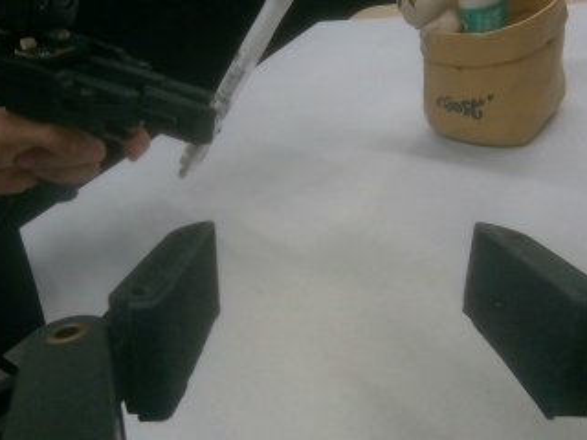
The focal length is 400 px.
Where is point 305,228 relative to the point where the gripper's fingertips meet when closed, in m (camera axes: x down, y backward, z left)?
(-0.001, -0.159, 0.004)

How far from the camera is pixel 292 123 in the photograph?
1.289ft

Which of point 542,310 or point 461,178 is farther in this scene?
point 461,178

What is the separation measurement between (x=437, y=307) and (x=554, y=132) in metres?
0.145

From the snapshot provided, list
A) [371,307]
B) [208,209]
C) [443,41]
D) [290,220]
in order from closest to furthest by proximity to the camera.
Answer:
[371,307]
[443,41]
[290,220]
[208,209]

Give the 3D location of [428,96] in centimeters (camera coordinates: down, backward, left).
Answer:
(-8.3, -26.3, -9.0)

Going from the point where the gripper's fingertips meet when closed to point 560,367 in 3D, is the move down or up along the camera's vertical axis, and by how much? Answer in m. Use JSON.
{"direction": "down", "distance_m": 0.020}

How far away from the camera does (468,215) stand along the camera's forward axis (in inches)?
8.79

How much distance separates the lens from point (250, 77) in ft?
1.773

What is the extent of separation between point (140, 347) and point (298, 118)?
0.354 m

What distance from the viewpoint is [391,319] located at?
194 millimetres

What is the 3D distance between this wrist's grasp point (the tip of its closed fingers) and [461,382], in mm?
95

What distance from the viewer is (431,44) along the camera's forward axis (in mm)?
232

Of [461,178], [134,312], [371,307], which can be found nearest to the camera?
[134,312]

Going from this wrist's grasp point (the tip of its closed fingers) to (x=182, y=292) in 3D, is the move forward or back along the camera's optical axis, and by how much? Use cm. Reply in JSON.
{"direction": "back", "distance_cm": 3.7}

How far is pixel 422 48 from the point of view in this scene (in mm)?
243

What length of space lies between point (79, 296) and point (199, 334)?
0.274 metres

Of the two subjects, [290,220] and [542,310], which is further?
[290,220]

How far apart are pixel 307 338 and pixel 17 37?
8.96 inches

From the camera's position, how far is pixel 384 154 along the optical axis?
11.69 inches

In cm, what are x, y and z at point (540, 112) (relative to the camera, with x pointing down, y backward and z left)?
(-6.4, -23.2, -14.8)

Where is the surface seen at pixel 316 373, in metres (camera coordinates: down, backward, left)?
(0.073, -0.189, -0.011)

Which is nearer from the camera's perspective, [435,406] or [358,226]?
[435,406]

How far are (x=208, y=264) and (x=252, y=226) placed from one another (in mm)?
206

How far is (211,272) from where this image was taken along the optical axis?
3.65 inches

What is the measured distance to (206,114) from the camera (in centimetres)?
23.0

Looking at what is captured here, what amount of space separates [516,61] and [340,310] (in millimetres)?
164
